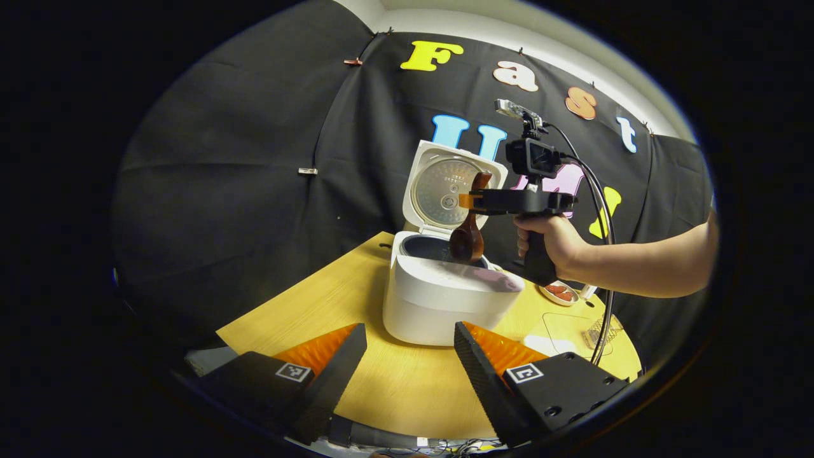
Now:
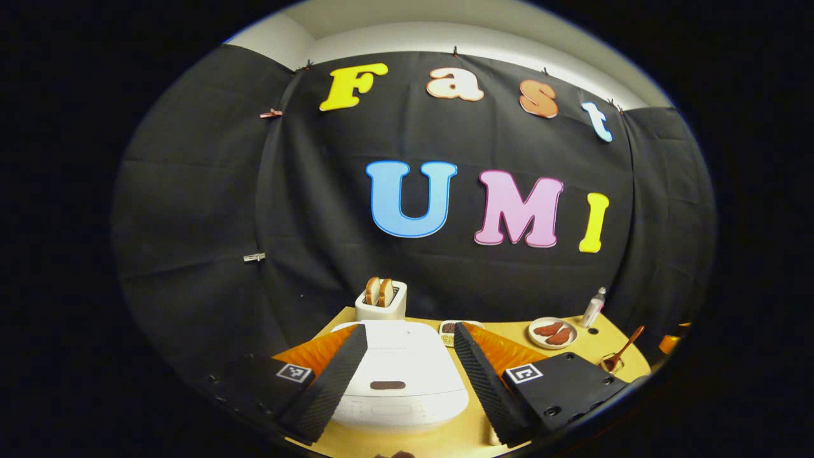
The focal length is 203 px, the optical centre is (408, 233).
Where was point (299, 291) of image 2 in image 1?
[338, 212]
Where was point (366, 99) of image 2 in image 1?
[442, 68]
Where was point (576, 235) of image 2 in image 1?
[588, 217]
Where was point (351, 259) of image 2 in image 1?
[399, 188]
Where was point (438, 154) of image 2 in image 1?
[494, 121]
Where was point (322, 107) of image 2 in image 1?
[402, 65]
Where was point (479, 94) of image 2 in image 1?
[535, 88]
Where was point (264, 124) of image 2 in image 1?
[346, 68]
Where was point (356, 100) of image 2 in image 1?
[434, 67]
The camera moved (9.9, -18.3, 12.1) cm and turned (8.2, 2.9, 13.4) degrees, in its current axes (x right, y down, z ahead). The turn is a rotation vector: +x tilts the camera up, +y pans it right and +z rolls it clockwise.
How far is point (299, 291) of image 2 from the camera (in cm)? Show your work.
Match in image 1: (338, 212)
Lens distortion: too large to triangulate
Depth by eye ≈ 74.4 cm
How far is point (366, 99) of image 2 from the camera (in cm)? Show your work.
Match in image 1: (442, 68)
Lens distortion: too large to triangulate
Depth by eye ≈ 63.8 cm
